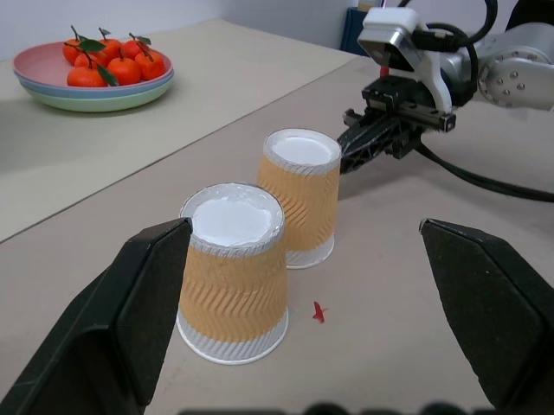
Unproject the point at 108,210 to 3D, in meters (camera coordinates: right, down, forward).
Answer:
(-0.145, 0.001, 0.293)

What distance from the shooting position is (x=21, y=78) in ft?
1.314

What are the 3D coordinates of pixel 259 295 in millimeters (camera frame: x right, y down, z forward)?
(-9, 47, 184)

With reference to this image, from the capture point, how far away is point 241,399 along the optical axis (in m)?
0.182

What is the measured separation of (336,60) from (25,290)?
2.145ft

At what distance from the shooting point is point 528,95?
0.938 feet

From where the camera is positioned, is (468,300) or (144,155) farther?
(144,155)

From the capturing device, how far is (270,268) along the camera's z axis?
18.0 cm

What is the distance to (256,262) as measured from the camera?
17.1 cm

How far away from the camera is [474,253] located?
7.7 cm

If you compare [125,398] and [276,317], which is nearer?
[125,398]

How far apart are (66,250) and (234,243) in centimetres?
16.5

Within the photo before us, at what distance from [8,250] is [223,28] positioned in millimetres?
761

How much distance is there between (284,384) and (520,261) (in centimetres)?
15.4

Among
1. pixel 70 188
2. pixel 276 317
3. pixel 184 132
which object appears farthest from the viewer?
pixel 184 132

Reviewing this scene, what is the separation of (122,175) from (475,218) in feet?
1.110

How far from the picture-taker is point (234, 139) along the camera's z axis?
0.404m

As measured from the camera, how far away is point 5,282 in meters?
0.229

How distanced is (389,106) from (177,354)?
24.6 centimetres

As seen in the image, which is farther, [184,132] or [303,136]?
[184,132]

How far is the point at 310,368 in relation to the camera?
197mm

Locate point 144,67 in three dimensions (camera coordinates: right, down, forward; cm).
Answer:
(-17.3, -18.7, 44.2)

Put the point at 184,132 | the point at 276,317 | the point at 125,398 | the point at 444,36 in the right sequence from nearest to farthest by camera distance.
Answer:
the point at 125,398 < the point at 276,317 < the point at 444,36 < the point at 184,132
